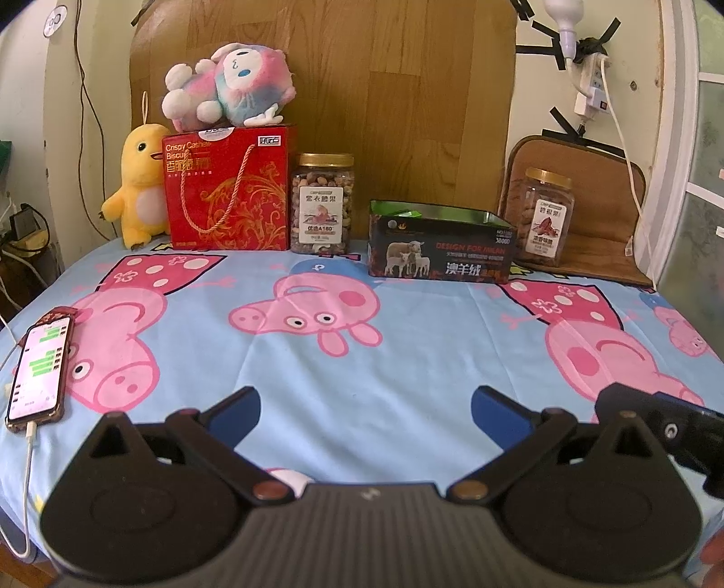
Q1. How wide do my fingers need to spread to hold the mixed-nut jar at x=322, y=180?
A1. roughly 8.8 cm

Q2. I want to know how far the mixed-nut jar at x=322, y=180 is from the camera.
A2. roughly 45.9 cm

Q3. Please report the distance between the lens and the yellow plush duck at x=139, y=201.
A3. roughly 45.0 cm

